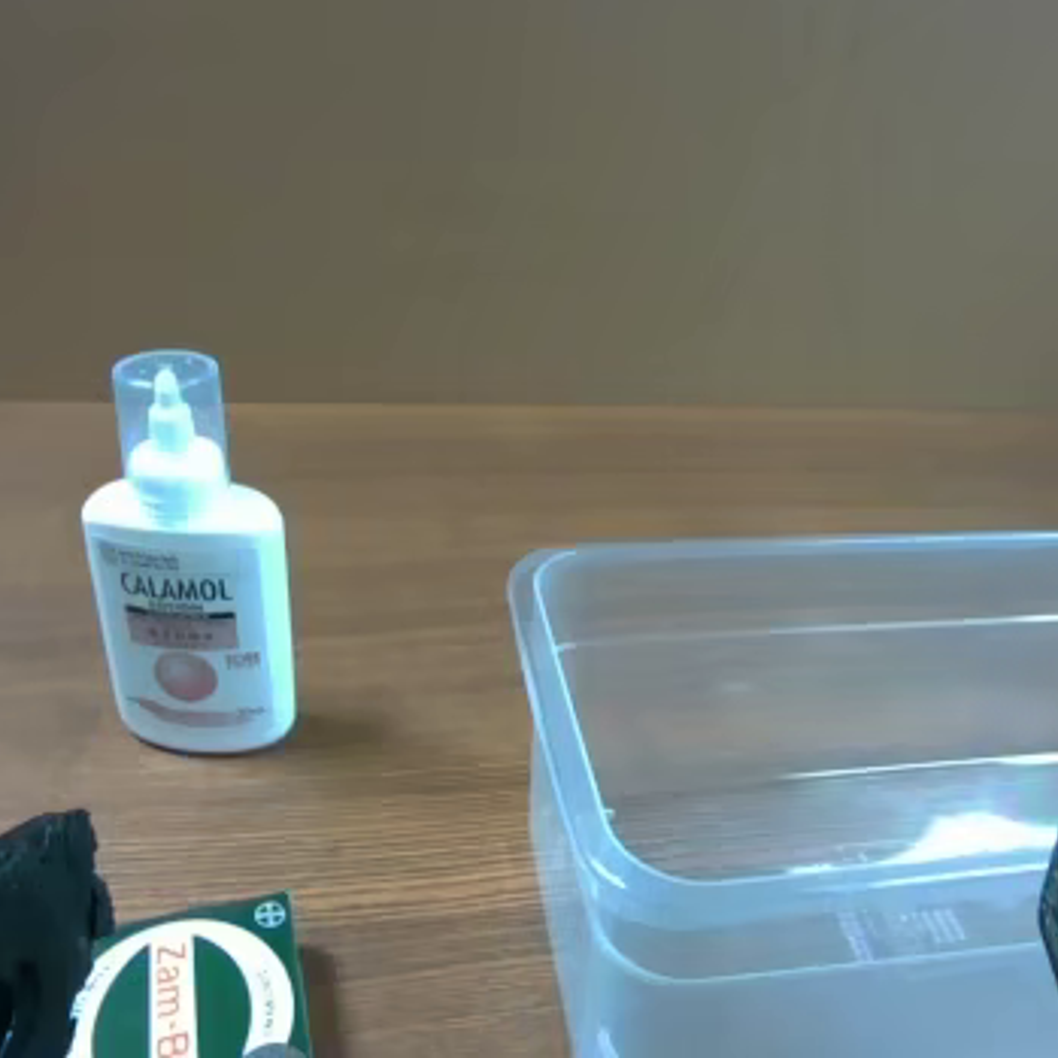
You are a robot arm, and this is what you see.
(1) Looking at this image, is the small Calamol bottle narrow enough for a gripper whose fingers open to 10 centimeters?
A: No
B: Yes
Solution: B
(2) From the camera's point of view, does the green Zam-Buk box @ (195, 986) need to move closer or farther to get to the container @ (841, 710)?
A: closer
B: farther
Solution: B
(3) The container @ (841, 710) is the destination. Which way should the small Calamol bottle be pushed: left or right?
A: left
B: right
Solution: B
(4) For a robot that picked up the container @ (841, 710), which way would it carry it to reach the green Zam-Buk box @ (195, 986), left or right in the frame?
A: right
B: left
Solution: B
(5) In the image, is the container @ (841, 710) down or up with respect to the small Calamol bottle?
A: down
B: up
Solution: A
